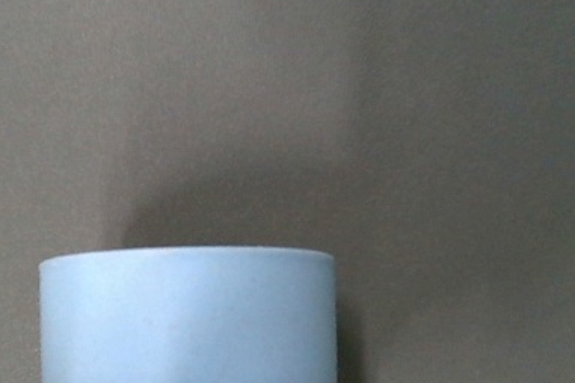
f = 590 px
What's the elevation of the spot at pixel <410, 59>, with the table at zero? 0.0 cm
